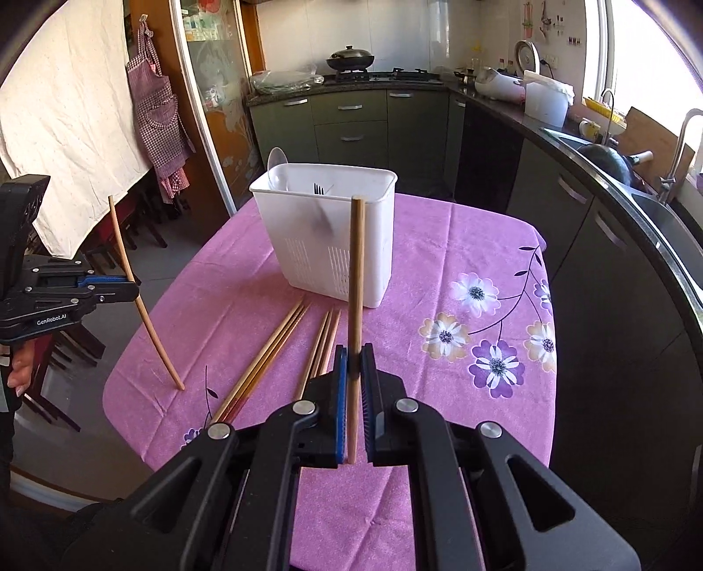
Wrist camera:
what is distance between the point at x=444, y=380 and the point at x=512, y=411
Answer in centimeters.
8.8 cm

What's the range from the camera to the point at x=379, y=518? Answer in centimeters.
18.1 cm

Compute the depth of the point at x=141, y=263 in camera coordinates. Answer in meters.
1.628 m

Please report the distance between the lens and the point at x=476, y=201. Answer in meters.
1.267 m

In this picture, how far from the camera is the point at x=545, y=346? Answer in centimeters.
27.0 cm

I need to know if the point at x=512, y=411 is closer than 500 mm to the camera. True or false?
true

